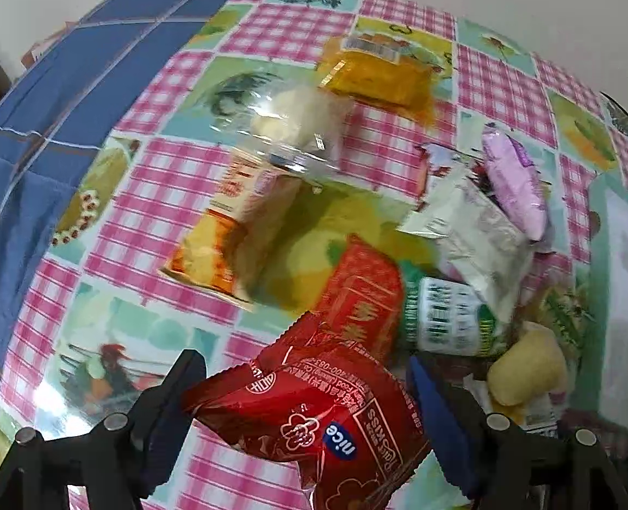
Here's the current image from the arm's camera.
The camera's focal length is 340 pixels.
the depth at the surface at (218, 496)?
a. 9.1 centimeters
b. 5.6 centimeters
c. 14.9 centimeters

c

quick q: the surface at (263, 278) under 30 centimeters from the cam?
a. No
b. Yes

b

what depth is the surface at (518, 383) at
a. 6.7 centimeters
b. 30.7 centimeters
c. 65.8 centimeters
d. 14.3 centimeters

d

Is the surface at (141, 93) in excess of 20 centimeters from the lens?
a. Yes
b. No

a

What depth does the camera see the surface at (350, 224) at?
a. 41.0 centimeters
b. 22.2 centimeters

b

